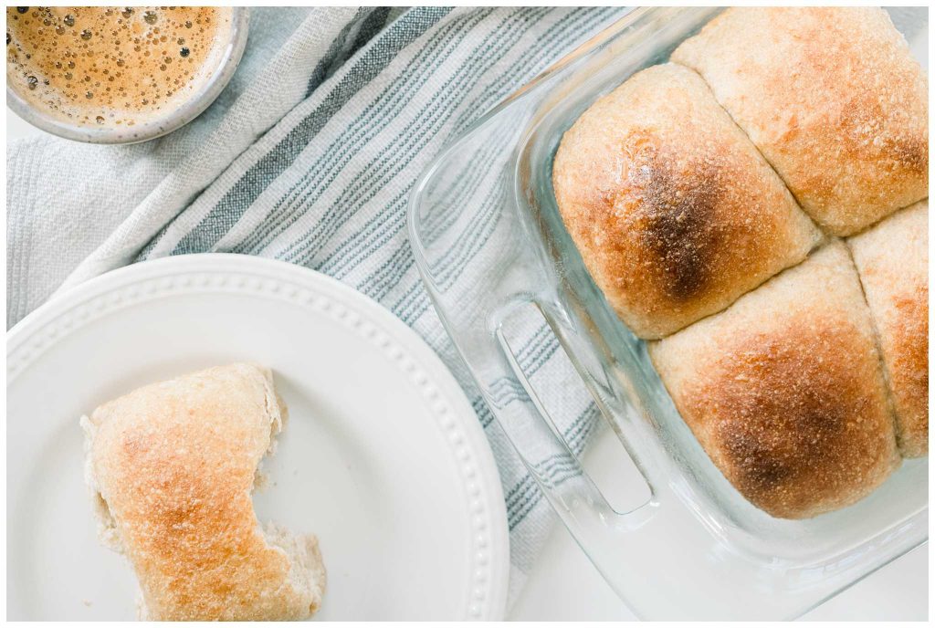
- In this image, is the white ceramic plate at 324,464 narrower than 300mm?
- Yes
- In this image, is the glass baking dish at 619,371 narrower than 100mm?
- No
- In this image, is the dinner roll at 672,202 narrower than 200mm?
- Yes
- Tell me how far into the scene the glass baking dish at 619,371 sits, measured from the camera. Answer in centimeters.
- The camera is 48.8cm from the glass baking dish at 619,371.
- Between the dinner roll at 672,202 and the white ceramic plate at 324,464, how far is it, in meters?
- Looks like 0.183m.
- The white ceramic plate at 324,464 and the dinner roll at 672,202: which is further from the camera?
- The more distant is the white ceramic plate.
